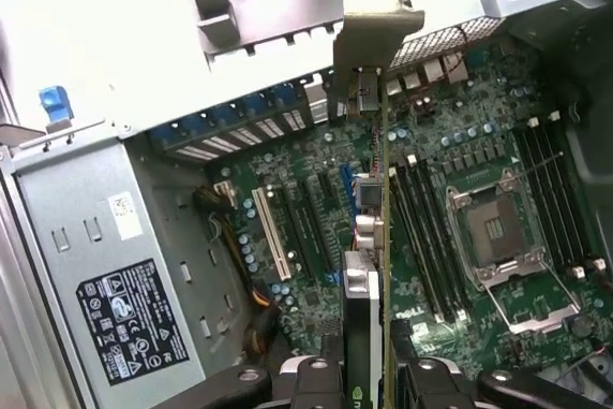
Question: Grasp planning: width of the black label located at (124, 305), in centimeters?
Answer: 4.9

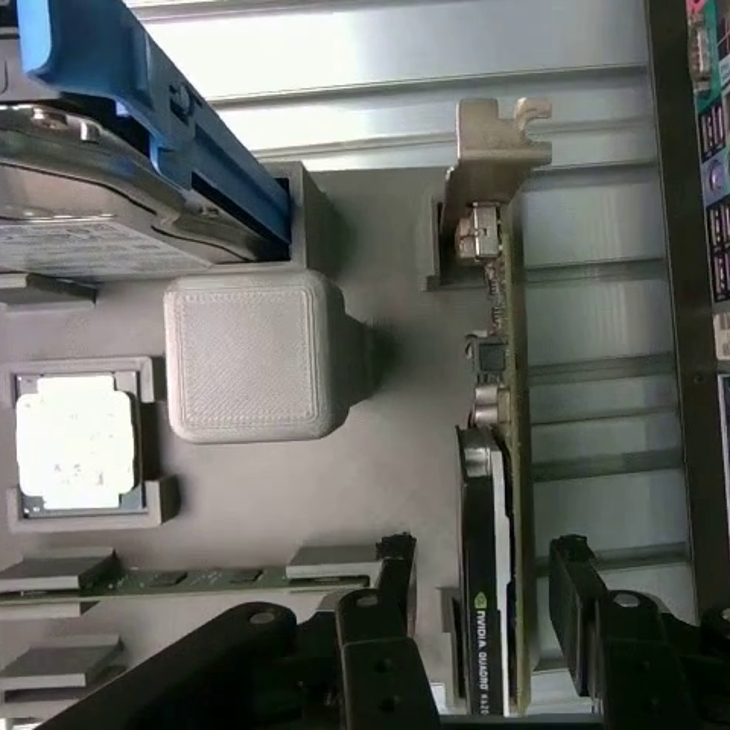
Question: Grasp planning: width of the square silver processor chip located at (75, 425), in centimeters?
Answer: 4.4

